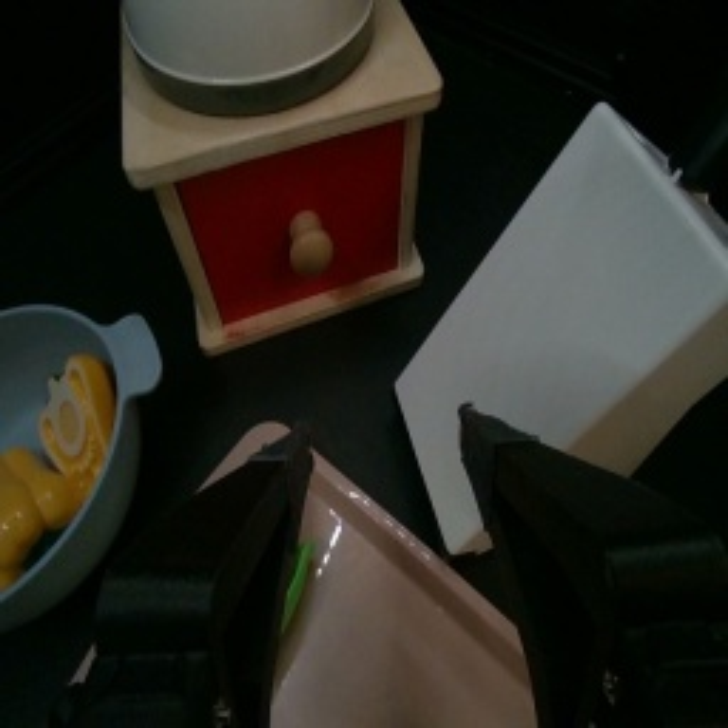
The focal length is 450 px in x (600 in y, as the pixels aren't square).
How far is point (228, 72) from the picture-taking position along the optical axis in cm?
18.9

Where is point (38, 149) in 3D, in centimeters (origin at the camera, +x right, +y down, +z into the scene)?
(-25.6, -12.8, 34.6)

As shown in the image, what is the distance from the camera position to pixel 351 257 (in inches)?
10.63

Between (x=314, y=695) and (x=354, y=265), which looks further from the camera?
(x=354, y=265)

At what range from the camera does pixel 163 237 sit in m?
0.321

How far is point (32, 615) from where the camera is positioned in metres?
0.187

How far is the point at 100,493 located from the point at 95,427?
3.9 cm

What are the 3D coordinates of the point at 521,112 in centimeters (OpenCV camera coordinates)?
(13.3, -16.3, 37.7)

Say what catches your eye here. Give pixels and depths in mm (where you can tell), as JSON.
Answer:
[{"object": "grinder", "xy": [280, 194], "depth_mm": 226}, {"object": "pinkish board", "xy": [385, 612], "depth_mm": 212}, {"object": "holder", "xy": [584, 300]}]

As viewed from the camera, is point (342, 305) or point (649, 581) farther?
point (342, 305)

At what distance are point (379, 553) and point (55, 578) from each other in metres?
0.141

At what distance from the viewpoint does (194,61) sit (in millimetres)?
189

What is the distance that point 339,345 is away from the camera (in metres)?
0.279

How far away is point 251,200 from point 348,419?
10.4cm

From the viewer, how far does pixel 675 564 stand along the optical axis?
0.231ft

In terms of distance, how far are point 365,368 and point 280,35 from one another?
141mm

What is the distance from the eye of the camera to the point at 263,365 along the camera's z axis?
0.274m
